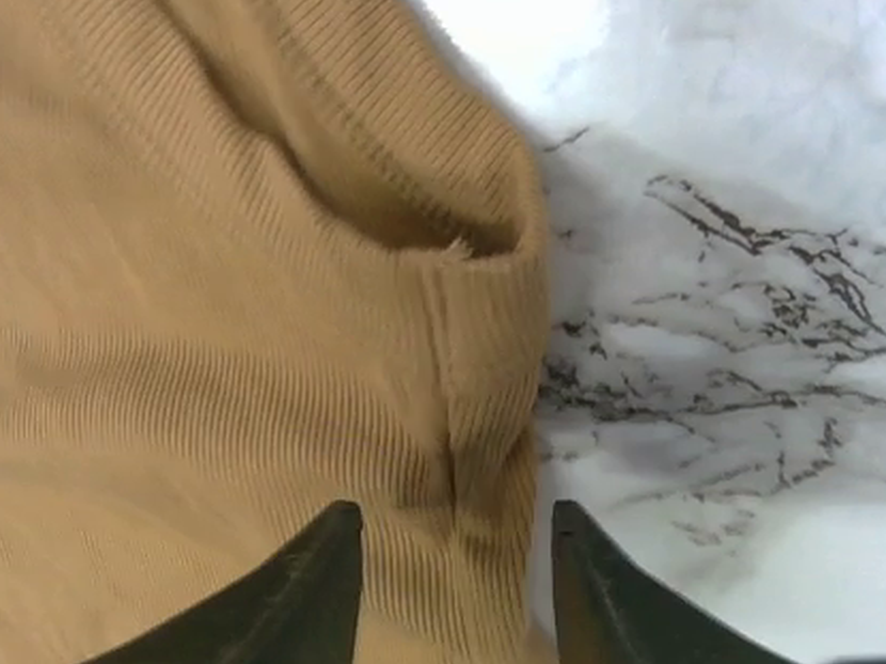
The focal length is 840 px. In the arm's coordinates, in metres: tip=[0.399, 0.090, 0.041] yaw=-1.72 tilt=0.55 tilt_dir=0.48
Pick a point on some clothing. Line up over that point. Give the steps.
Clothing: at (171, 244)
Where the gripper would land: (479, 484)
Error right in the picture ≈ -0.067 m
Error up in the picture ≈ 0.041 m
Picture right, in the arm's axes = (cos(yaw), sin(yaw)) = (cos(-1.72), sin(-1.72)) = (-0.149, -0.989)
Picture up, in the arm's axes = (-sin(yaw), cos(yaw)) = (0.989, -0.149)
Move = error right × picture right + error up × picture up = -0.067 × (-0.149, -0.989) + 0.041 × (0.989, -0.149) = (0.051, 0.060) m
Goal = tip + move = (0.399, 0.090) + (0.051, 0.060) = (0.450, 0.150) m
Distance to move = √(0.051² + 0.060²) = 0.079 m
Already lined up (within 0.02 m)? 0.079 ≥ 0.02, so no
